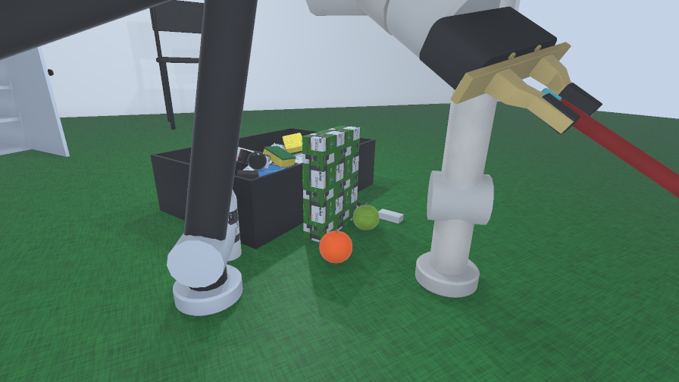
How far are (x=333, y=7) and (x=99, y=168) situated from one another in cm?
146.0

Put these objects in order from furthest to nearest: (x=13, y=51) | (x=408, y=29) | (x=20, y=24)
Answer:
(x=13, y=51), (x=20, y=24), (x=408, y=29)

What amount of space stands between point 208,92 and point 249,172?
0.429 meters

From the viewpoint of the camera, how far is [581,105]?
0.223 m

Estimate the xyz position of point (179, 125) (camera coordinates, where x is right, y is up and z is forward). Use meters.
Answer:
(-1.166, 0.479, 2.437)

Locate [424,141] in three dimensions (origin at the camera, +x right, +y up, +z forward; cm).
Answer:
(52.8, 30.7, 206.6)

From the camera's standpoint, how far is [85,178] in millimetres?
1257

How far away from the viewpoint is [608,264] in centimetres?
75.8

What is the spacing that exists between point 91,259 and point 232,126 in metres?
0.512

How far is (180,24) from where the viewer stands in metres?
2.436

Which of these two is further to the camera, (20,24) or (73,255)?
(73,255)

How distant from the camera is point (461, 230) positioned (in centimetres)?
61.2

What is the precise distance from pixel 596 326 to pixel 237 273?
64.3 centimetres

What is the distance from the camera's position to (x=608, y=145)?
0.671 ft

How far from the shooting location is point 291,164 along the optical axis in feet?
3.684

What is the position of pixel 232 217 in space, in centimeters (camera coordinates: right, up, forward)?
(-23.0, -5.6, 71.5)

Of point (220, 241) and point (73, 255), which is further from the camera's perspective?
point (73, 255)

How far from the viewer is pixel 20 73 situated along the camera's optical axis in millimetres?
1497

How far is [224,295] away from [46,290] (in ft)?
1.176

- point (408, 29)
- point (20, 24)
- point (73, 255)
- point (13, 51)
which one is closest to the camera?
point (408, 29)

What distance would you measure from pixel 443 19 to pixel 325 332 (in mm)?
482

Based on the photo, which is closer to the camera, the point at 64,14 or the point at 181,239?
the point at 64,14

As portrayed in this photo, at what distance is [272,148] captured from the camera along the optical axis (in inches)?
44.59
